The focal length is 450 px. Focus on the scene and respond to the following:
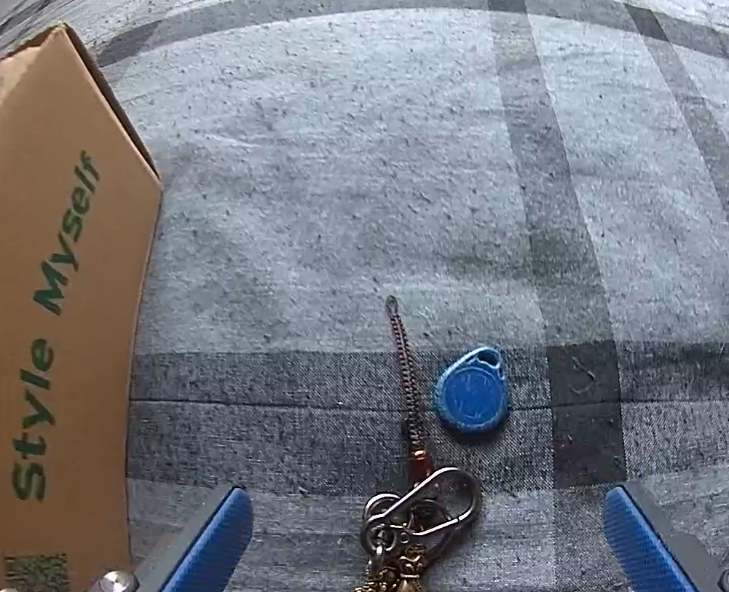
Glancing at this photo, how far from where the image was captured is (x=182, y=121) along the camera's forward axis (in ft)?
0.776

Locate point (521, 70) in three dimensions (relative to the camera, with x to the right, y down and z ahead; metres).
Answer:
(0.085, -0.135, 0.228)

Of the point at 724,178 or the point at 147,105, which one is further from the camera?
the point at 147,105

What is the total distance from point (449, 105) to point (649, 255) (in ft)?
0.408

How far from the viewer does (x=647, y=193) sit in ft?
0.599

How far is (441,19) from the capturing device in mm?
257

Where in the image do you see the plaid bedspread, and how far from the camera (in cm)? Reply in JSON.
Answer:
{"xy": [585, 145], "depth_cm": 19.8}

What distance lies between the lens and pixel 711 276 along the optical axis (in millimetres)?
160

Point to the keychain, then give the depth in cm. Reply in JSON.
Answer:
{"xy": [413, 531], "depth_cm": 13.5}

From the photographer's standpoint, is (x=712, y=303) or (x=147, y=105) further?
(x=147, y=105)

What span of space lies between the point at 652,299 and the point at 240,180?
195mm

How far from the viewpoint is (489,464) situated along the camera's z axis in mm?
146

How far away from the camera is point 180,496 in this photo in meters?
0.151

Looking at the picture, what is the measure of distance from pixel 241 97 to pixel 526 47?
17.3cm

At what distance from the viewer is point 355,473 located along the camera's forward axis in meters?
0.149

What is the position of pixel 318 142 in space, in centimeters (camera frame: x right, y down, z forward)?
(-2.4, -7.7, 21.5)

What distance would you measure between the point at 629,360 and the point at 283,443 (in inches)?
5.35

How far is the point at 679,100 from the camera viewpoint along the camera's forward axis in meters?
0.211

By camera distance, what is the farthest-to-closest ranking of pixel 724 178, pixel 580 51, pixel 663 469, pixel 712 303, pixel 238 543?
pixel 580 51 → pixel 724 178 → pixel 712 303 → pixel 663 469 → pixel 238 543
